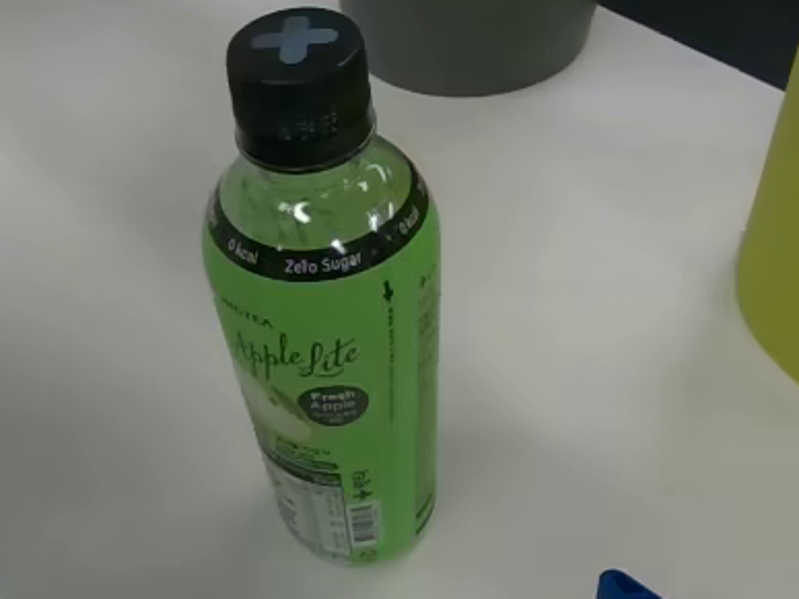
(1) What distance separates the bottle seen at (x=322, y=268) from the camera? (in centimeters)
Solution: about 18.8 cm
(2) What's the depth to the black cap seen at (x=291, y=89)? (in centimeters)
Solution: about 16.4 cm
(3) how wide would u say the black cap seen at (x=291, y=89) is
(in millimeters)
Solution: about 29 mm
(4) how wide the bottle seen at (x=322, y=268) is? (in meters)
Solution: about 0.059 m
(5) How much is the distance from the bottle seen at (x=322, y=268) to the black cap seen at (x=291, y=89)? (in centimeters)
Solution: about 4.2 cm
